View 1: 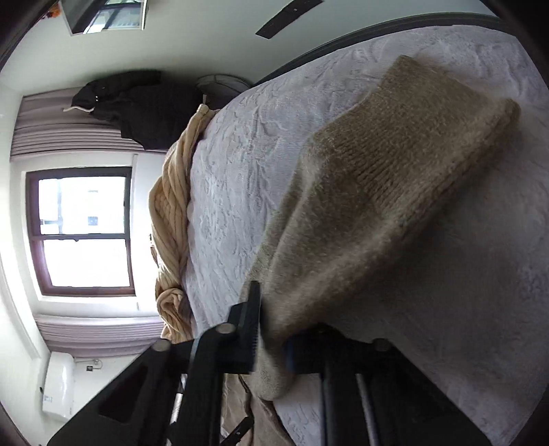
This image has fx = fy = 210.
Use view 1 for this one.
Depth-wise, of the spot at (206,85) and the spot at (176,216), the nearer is the spot at (176,216).
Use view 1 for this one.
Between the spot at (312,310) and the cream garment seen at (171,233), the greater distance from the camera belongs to the cream garment seen at (171,233).
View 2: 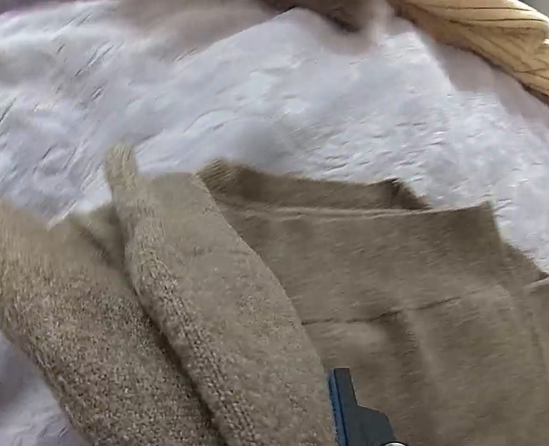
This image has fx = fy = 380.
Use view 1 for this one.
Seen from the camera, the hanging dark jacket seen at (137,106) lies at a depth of 99.2 centimetres.
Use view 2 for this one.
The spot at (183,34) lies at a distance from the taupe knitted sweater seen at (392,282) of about 31.1 centimetres.
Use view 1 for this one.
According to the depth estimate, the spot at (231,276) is 28.2 centimetres from the camera.
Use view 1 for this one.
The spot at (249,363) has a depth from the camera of 6.5 centimetres.
